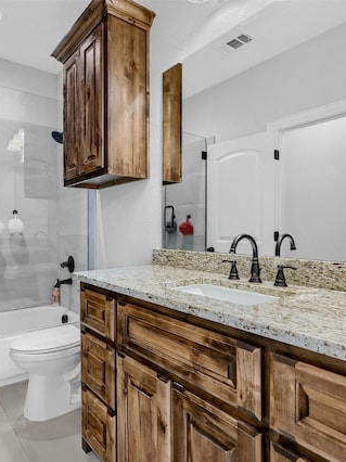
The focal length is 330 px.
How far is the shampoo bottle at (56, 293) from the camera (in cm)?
308.2
